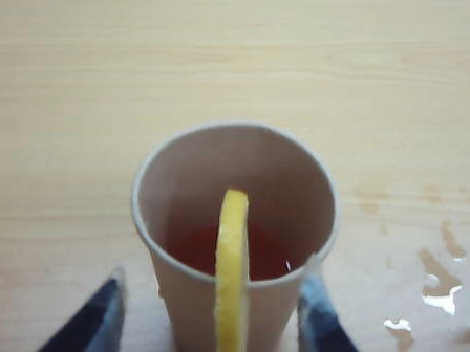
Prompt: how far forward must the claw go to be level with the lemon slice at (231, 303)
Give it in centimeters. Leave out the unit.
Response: 1.5

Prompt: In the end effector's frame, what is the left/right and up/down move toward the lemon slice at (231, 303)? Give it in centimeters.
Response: right: 0.3 / down: 2.0

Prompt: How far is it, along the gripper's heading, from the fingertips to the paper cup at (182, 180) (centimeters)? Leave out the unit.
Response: 9.6

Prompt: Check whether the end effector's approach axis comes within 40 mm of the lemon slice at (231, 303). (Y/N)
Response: Y.

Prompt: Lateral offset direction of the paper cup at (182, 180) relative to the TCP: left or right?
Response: left

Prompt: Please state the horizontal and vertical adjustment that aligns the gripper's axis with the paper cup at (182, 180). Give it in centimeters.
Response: left: 2.3 / down: 4.5

